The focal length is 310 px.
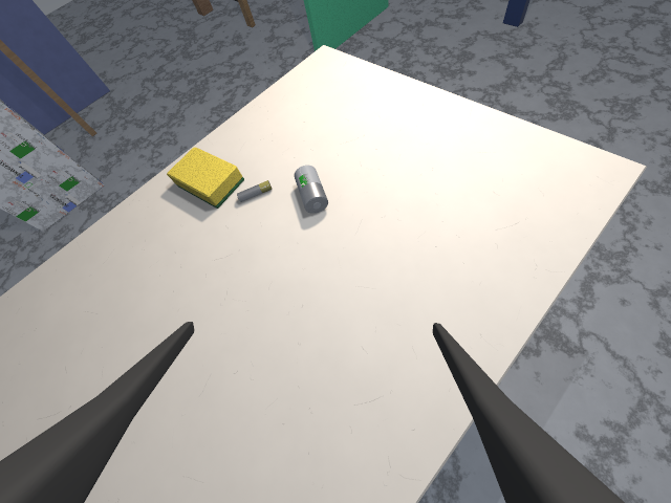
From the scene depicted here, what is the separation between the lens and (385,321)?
1.146 feet

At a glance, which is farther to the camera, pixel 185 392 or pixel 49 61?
pixel 49 61

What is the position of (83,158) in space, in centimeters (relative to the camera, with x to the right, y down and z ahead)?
(-158.3, -58.2, 196.8)

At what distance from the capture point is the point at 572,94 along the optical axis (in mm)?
1559

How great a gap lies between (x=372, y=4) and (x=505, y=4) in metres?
0.849

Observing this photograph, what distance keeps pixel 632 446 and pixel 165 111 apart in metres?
2.731

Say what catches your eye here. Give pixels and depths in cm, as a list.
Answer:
- battery [310, 189]: 41.3 cm
- sponge [206, 176]: 46.0 cm

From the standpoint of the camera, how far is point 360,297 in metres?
0.367

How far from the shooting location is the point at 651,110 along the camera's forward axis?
1.438m

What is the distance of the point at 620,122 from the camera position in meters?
1.436

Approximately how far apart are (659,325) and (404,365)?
48.34 inches

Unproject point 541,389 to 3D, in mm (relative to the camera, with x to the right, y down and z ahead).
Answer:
(658, 441, 1002)

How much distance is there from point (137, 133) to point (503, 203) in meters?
2.285

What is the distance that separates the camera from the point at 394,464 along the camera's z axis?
0.940 ft

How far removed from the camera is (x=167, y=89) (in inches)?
86.01

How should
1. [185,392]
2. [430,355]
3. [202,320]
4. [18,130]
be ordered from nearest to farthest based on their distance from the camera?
[430,355], [185,392], [202,320], [18,130]

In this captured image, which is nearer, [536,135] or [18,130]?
[536,135]

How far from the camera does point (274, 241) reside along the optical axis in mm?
424
